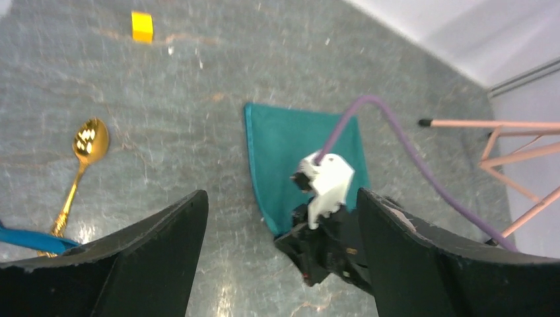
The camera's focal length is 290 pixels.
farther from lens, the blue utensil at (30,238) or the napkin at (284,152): napkin
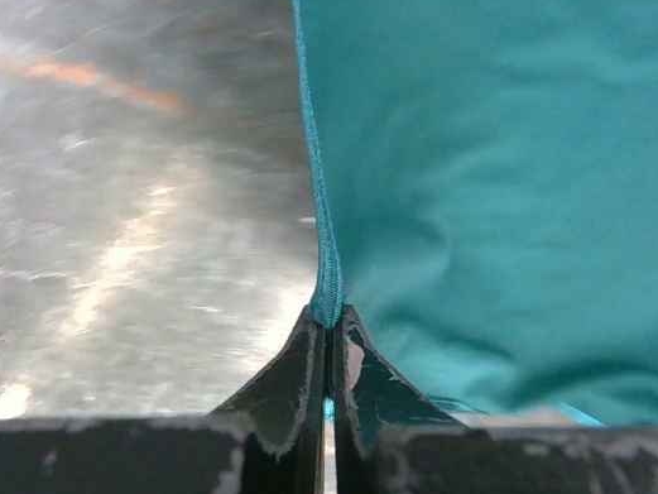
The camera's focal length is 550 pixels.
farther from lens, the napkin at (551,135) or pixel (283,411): napkin at (551,135)
